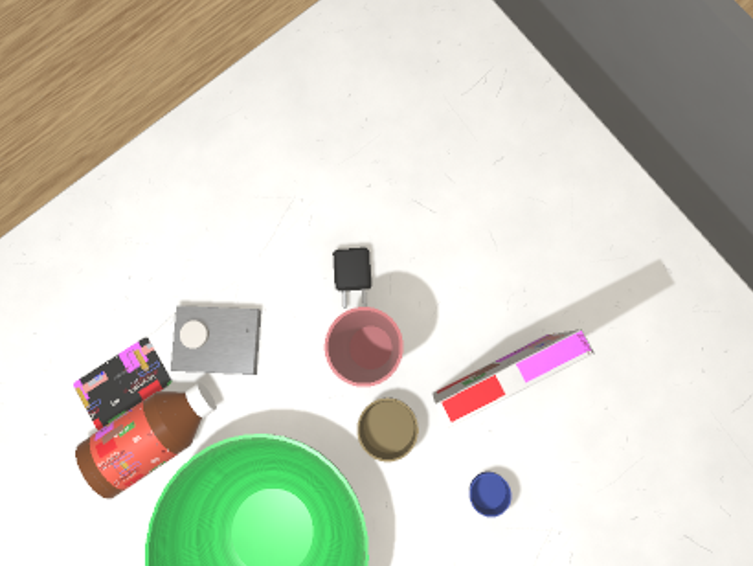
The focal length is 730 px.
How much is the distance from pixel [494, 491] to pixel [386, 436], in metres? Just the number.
0.112

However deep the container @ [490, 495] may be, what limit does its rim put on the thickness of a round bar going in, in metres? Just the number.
0.035

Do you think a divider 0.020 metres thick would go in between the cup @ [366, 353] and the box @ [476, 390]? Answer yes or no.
yes

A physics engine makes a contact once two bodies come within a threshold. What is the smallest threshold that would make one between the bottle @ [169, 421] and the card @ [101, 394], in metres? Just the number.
0.014

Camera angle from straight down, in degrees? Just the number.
7

